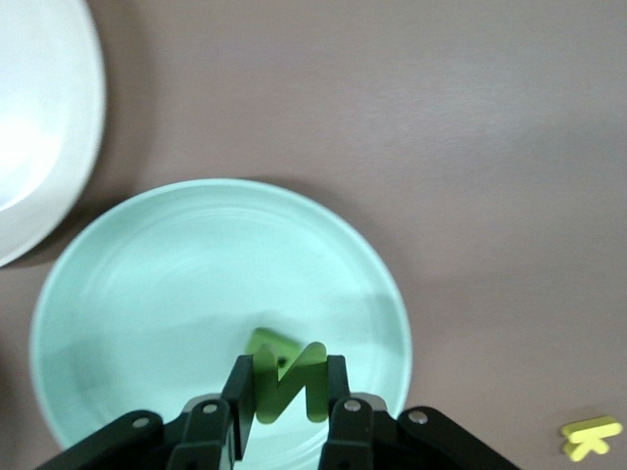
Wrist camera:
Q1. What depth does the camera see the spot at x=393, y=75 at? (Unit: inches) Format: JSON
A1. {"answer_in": 8.0}

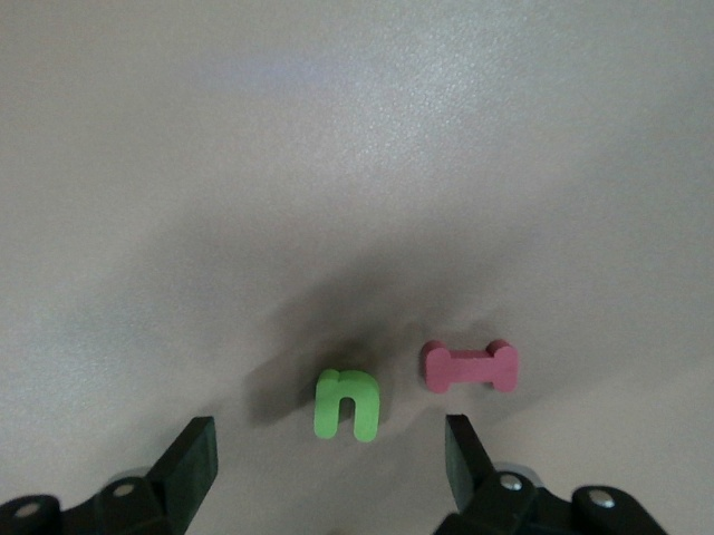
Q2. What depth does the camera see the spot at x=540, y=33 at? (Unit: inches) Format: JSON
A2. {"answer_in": 5.4}

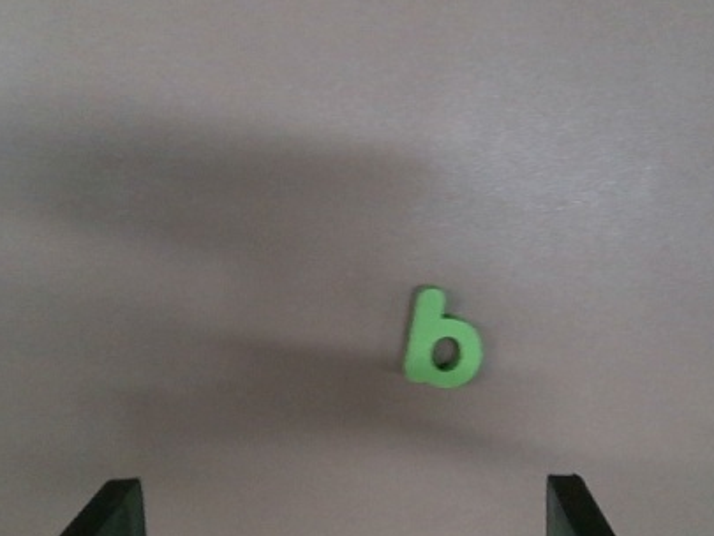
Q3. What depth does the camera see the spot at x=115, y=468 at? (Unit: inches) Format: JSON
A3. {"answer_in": 9.6}

